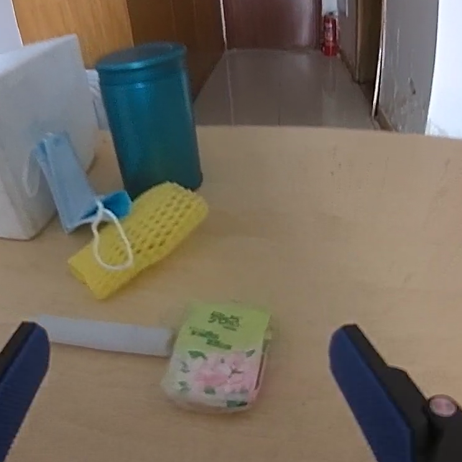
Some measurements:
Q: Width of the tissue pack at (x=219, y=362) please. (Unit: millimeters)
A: 57 mm.
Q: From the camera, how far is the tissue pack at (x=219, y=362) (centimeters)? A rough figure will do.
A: 22 cm.
